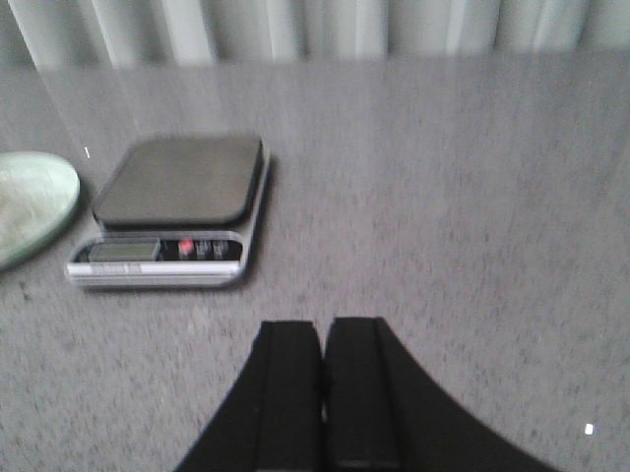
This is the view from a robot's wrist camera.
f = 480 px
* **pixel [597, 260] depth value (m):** 0.389
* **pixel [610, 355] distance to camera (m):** 0.327
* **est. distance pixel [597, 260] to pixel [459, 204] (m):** 0.120
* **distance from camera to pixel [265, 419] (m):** 0.077
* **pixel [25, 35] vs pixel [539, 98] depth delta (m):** 0.166
